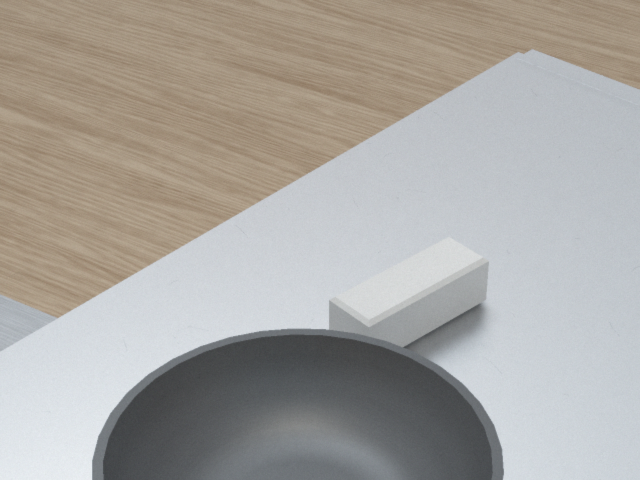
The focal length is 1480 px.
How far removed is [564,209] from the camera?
54.6 cm

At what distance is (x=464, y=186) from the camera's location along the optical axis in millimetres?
560

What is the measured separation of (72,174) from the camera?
260.7cm

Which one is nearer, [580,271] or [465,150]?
[580,271]

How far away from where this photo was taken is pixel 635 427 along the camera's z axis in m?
0.448

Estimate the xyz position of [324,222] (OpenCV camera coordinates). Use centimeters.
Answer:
(0.2, -0.6, 54.0)

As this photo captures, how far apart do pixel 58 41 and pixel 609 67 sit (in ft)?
3.660

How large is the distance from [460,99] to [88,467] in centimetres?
25.4

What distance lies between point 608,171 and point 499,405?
0.147 metres

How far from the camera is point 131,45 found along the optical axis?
9.890 ft

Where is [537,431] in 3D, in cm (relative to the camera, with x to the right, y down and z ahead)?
(6.6, 5.8, 44.6)

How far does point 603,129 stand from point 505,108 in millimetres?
41

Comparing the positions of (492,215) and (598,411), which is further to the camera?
(492,215)

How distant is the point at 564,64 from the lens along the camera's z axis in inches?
25.16

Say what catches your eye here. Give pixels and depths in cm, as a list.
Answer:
- block (413,295): 47.1 cm

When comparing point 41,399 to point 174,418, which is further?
point 41,399

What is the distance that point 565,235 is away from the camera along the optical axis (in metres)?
0.532

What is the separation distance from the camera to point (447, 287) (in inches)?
18.89
